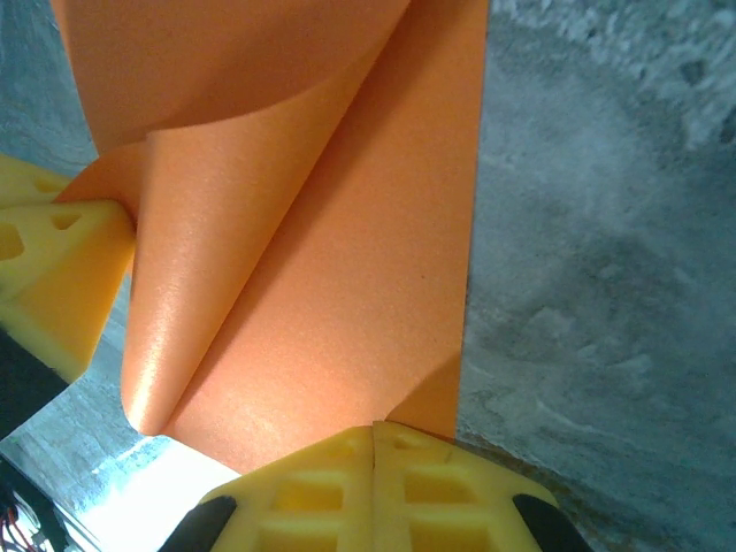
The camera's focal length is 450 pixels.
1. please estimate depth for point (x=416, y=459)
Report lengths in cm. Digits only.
7.5
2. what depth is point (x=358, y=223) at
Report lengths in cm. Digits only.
7.5
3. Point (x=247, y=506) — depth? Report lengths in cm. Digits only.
6.2
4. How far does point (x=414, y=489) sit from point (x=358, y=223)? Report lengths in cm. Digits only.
4.4
